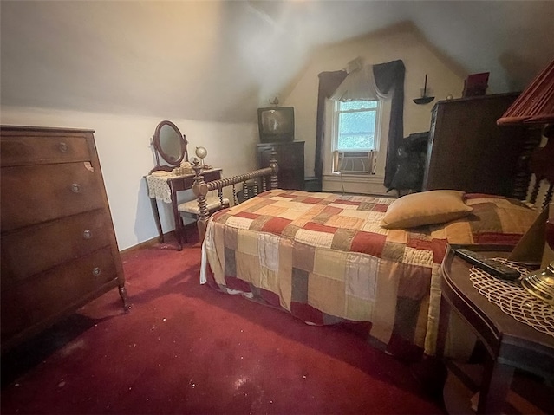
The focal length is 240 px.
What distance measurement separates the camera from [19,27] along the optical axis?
1.38 m

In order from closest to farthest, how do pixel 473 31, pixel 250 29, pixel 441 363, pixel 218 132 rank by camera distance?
1. pixel 441 363
2. pixel 473 31
3. pixel 250 29
4. pixel 218 132

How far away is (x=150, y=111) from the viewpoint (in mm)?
2544

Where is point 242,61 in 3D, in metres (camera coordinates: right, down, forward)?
(-0.42, -1.79, 2.93)

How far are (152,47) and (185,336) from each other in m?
2.28

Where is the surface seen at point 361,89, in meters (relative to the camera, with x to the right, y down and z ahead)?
(1.30, -1.80, 3.65)

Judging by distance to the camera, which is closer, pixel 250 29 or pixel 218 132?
pixel 250 29

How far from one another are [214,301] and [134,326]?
0.51 meters

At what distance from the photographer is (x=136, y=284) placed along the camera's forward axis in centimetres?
201

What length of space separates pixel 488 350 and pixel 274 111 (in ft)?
12.6

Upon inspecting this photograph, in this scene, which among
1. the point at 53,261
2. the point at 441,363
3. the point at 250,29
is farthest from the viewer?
the point at 250,29

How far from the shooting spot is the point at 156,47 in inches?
81.0

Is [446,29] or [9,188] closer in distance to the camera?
[9,188]

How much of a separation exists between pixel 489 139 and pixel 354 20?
201 centimetres

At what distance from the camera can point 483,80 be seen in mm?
2157

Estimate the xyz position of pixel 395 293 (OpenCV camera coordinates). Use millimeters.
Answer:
(580, 419, 1167)

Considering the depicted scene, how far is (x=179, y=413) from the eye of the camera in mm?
1043

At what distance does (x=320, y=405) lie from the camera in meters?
1.05

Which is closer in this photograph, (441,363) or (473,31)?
(441,363)

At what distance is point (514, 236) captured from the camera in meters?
1.06

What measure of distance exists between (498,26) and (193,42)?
8.25 feet

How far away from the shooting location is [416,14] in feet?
8.19

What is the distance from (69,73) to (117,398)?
213cm
